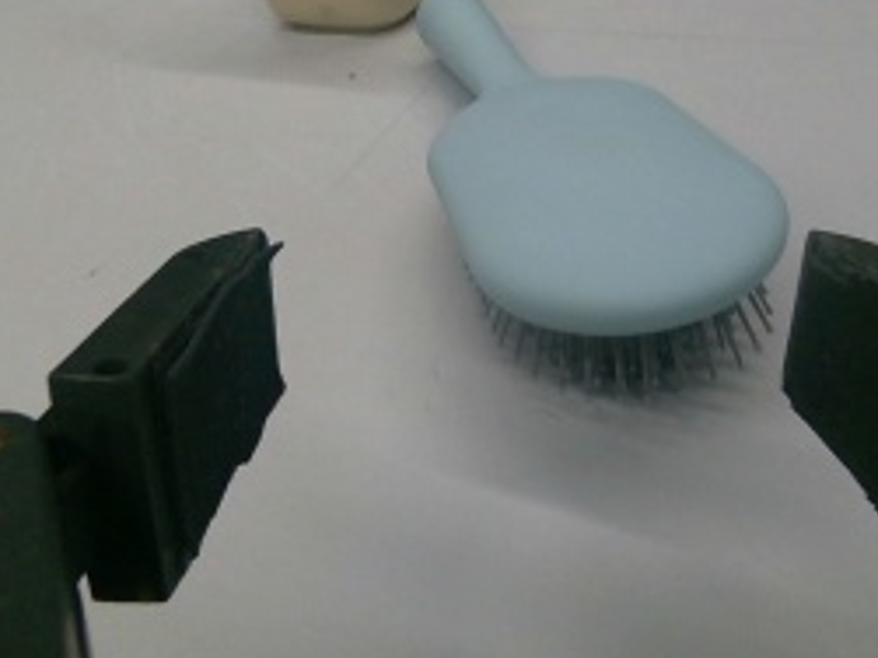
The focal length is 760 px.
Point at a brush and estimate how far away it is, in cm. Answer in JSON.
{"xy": [617, 218], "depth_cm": 16.8}
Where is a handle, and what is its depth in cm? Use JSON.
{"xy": [459, 29], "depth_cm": 28.5}
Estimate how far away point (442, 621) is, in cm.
14.6
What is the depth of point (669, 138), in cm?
19.2
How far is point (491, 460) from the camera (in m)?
0.172
